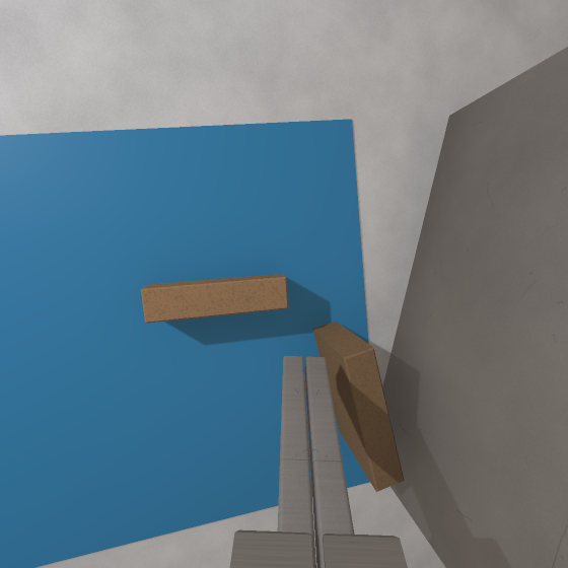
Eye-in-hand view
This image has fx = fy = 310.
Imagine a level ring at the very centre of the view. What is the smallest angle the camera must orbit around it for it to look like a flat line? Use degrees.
77

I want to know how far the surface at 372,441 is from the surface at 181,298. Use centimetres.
12.1

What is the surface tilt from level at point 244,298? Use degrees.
0

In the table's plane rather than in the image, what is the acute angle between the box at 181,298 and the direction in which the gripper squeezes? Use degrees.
5

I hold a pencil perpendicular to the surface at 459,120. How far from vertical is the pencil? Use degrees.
90

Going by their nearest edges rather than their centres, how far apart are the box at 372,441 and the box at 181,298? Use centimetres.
2.6

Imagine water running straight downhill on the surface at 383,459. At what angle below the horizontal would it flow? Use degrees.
0

